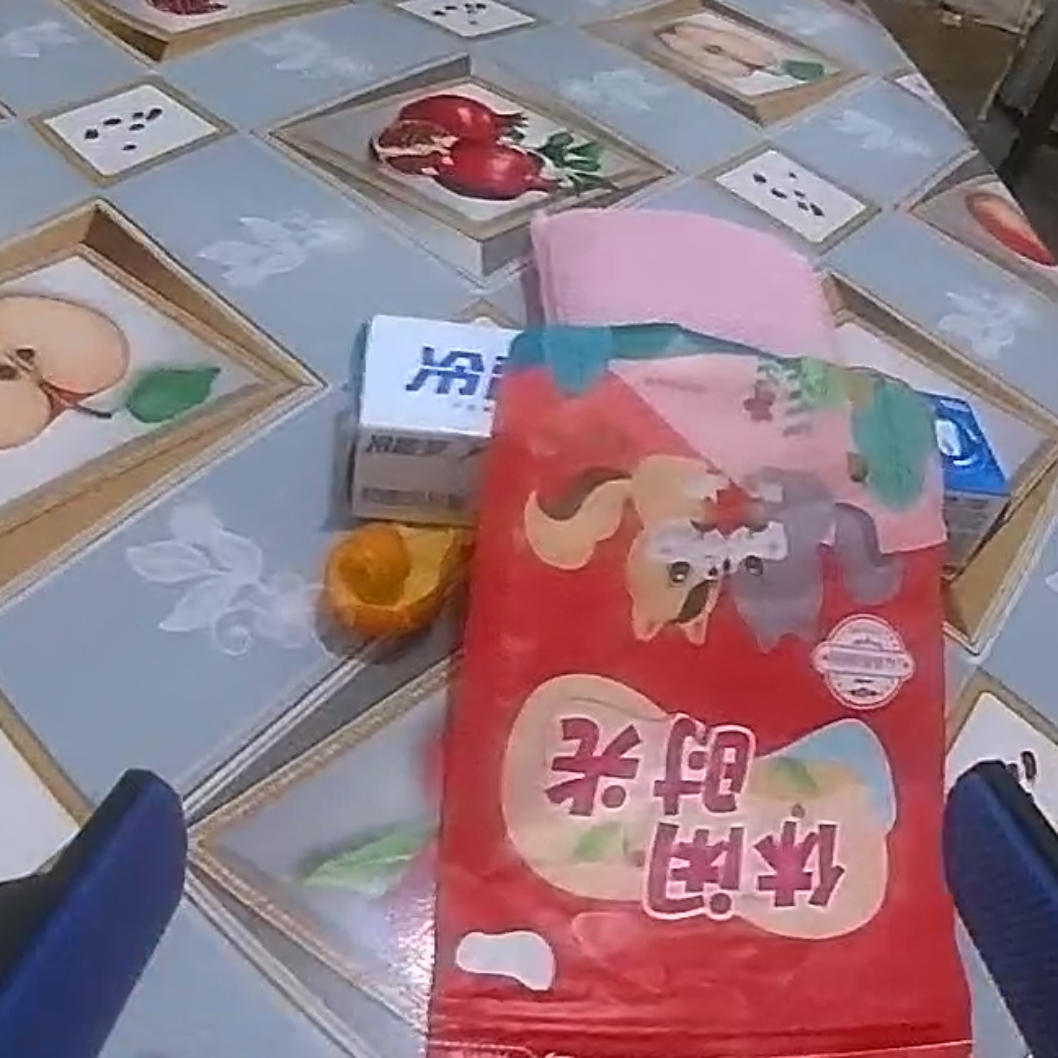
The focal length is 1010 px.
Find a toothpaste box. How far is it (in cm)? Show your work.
Location: (430, 373)
Edges: (422, 522), (442, 322)
Size in the image = √((442 - 422)² + (522 - 322)²) = 201 px
Real size ≈ 5.7 cm
Distance = focal length · real size / size in the image = 1010 · 5.7 / 201 = 28.6 cm
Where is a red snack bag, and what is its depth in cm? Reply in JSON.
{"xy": [693, 911], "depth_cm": 22.9}
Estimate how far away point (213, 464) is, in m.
0.283
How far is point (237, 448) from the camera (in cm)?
28.9
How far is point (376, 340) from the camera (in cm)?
27.6
